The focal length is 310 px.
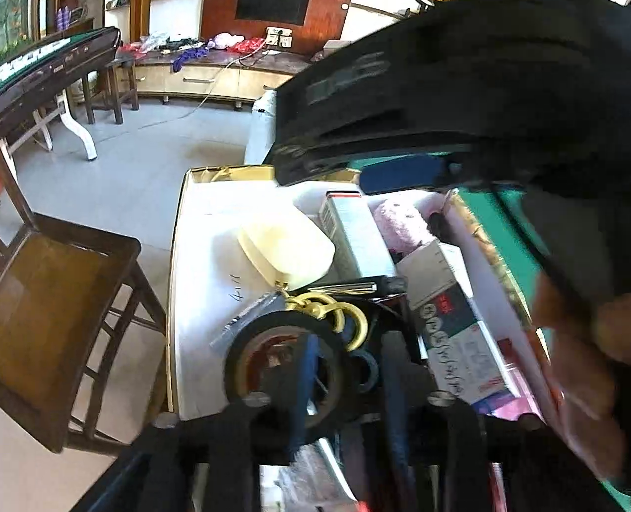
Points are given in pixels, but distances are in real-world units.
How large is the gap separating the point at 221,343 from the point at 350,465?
0.096 m

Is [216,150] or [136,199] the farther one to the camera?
[216,150]

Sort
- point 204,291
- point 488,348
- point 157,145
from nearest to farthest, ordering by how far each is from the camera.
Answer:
point 488,348 → point 204,291 → point 157,145

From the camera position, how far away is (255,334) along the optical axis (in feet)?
0.443

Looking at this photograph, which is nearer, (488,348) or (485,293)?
(488,348)

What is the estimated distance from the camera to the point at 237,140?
5.059ft

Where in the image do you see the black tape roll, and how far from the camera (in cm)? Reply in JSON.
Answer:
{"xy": [238, 348], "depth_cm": 13.4}

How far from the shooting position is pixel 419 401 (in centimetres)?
8.0

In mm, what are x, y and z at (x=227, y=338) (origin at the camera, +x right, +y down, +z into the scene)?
(-49, 45, 160)

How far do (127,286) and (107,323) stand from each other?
4.85 inches

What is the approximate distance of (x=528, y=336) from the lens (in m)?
0.175

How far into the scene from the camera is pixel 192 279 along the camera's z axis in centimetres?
17.5

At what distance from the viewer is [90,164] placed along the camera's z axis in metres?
1.293

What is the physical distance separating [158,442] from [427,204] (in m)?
0.253

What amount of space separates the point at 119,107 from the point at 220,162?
3.113 ft

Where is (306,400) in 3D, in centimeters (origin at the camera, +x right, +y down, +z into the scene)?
(-0.3, 4.5, 8.8)

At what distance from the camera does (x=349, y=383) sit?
12.1cm

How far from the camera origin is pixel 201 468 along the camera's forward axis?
70mm
